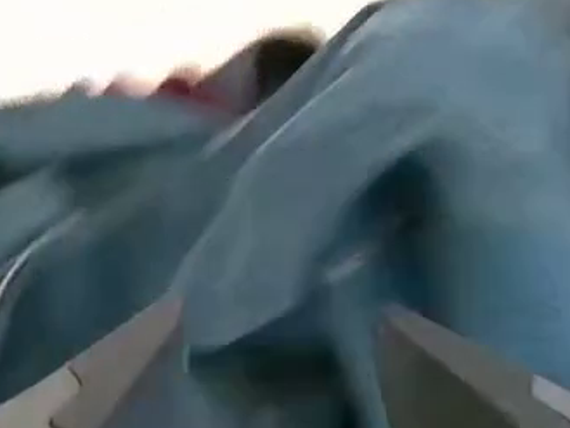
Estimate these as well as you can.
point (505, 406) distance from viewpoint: 6.7 cm.
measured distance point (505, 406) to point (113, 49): 47.5 cm.
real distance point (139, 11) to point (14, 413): 48.5 cm.
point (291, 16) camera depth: 50.4 cm.
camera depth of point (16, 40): 47.0 cm.
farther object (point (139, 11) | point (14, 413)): Point (139, 11).
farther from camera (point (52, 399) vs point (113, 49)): Point (113, 49).
